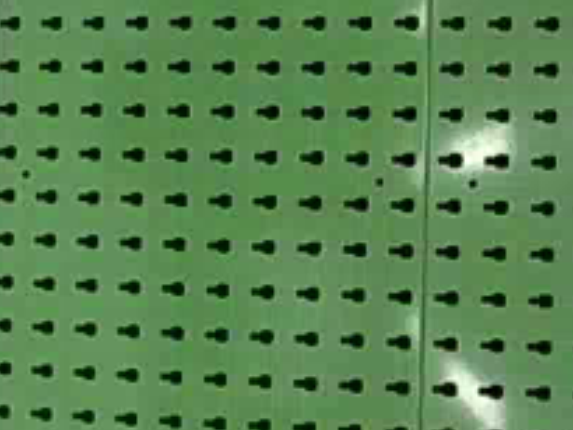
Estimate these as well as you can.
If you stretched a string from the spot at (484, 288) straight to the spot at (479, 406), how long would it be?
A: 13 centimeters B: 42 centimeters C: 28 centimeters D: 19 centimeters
A
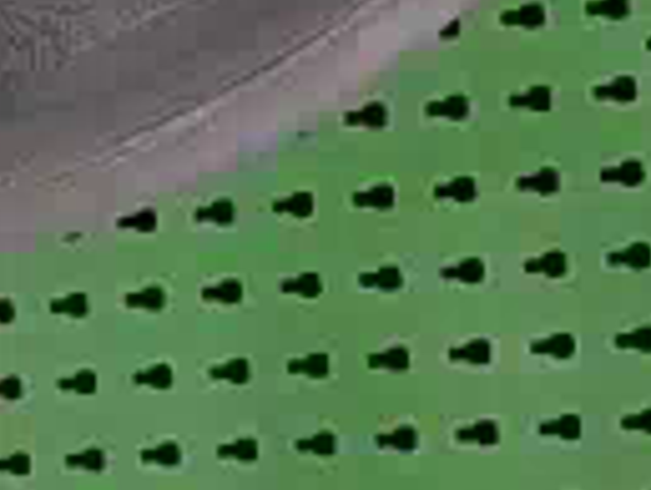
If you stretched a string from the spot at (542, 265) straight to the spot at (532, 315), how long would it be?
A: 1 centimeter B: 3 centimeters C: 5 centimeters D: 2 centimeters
B
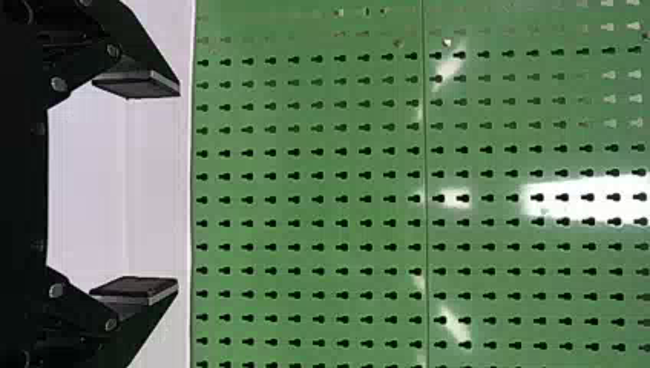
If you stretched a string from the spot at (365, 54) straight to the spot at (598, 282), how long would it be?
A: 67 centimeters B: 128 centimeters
A
